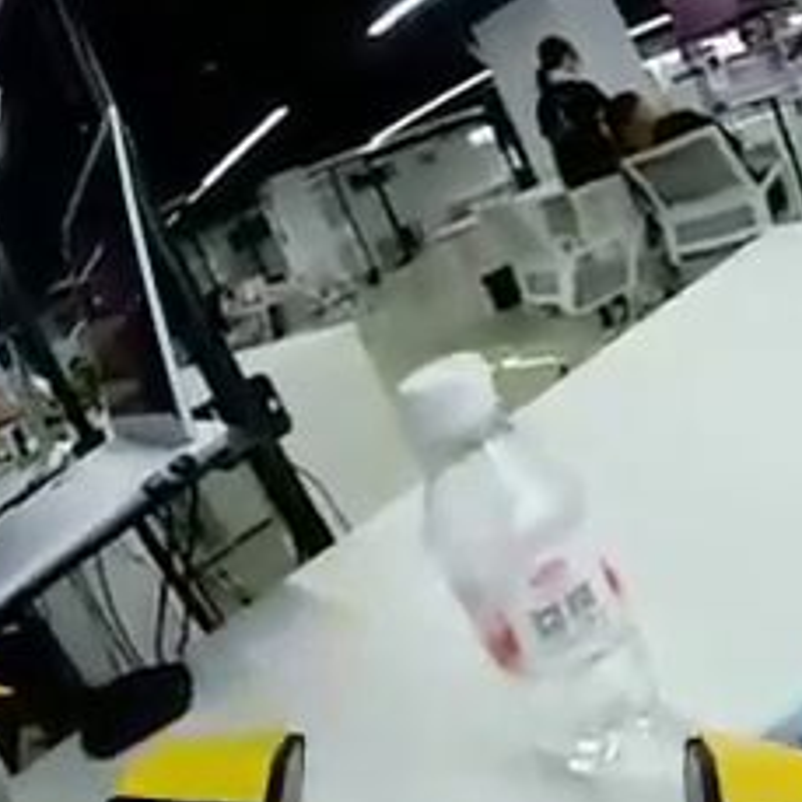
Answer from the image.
Looking at the picture, what's the actual width of the bottle? Roughly is fine.
It's about 2 inches across.
